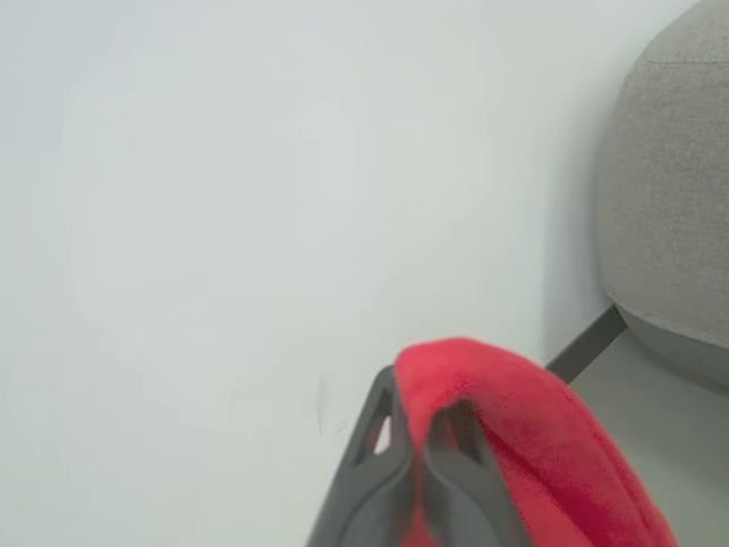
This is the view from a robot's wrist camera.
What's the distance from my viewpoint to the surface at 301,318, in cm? about 37.1 centimeters
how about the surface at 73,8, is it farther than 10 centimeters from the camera yes
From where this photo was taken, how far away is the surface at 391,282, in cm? about 40.6 centimeters
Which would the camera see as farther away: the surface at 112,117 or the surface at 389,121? the surface at 389,121
